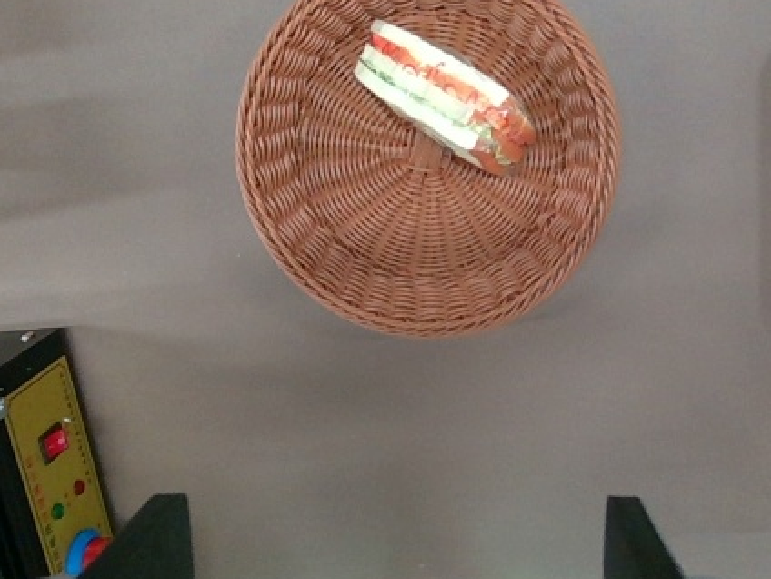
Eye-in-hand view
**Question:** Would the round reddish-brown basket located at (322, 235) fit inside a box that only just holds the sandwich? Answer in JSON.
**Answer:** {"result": "no"}

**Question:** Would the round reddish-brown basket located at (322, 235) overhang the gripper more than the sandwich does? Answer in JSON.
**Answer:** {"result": "yes"}

